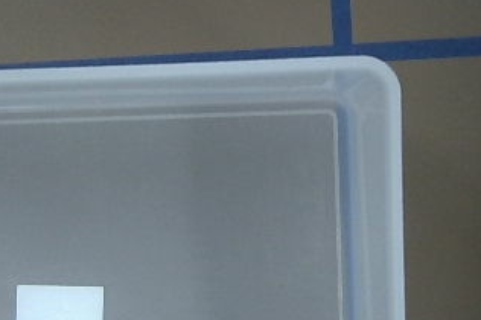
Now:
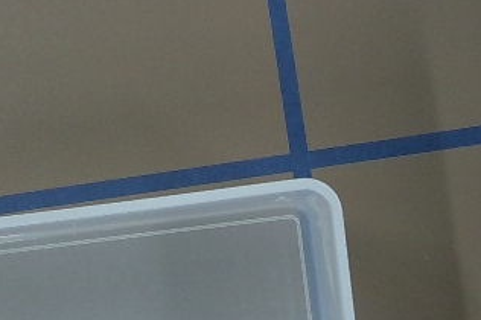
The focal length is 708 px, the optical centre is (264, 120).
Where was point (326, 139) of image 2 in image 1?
[373, 33]
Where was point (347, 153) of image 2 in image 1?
[394, 49]
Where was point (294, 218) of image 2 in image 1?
[331, 113]
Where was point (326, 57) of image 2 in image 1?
out of view
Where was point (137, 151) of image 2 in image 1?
[171, 28]
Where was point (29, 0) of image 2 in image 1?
out of view
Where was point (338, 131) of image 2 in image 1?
[387, 26]
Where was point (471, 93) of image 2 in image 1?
out of view
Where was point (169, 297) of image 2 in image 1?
[193, 184]
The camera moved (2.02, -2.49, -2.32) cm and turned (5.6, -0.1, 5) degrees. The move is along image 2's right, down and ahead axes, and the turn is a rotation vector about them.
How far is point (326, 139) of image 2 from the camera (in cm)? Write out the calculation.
In image 1: (373, 33)
Lens distortion: small
Without the rotation = (373, 33) rotated by (-5.6, 0.1, -5) degrees = (368, 93)
Shift in y = 93 - 139 = -46 px
Pixels from centre = 93 - 120 = -27 px
Depth = (focal length * move down - pixels from centre * move ahead) / shift = (708 * (-2.49) - (-27) * (-2.32)) / (-46) = (-1762.92 - 62.64) / (-46) = -1825.56 / (-46) = 39.7 cm
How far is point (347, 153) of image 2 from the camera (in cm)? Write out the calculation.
In image 1: (394, 49)
Lens distortion: small
Without the rotation = (394, 49) rotated by (-5.6, 0.1, -5) degrees = (391, 107)
Shift in y = 107 - 153 = -46 px
Pixels from centre = 107 - 120 = -13 px
Depth = (focal length * move down - pixels from centre * move ahead) / shift = (708 * (-2.49) - (-13) * (-2.32)) / (-46) = (-1762.92 - 30.16) / (-46) = -1793.08 / (-46) = 39.0 cm
